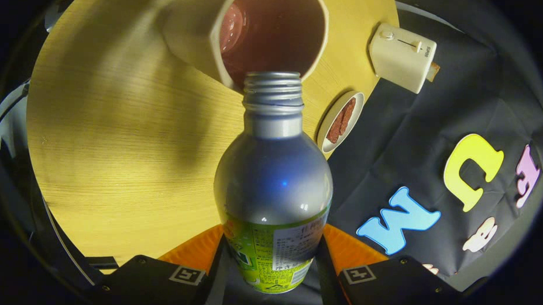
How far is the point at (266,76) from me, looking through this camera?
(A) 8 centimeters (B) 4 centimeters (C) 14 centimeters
(A) 8 centimeters
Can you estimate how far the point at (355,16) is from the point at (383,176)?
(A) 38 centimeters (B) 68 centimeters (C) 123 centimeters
(B) 68 centimeters
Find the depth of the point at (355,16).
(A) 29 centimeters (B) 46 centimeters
(A) 29 centimeters
